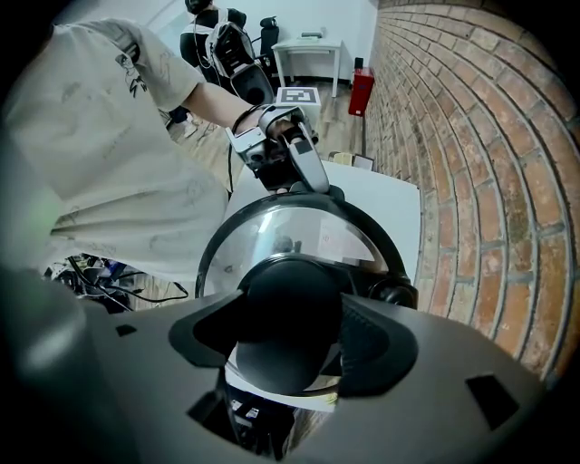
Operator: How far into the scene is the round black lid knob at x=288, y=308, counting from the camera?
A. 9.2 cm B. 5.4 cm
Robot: A
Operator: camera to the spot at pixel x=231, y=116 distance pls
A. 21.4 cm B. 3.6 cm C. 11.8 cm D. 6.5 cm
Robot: A
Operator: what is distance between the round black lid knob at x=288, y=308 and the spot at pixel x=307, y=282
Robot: 2.4 cm
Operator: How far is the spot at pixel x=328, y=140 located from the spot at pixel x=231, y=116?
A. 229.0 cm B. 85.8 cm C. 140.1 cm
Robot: C
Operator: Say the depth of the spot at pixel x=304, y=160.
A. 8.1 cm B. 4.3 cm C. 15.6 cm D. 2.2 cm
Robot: C
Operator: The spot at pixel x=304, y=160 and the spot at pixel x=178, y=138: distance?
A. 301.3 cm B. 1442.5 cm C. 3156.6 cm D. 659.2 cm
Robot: A
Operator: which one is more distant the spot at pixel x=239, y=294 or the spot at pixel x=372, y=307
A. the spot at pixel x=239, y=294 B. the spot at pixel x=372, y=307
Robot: A
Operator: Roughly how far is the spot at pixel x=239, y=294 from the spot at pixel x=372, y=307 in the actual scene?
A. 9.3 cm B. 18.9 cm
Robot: A
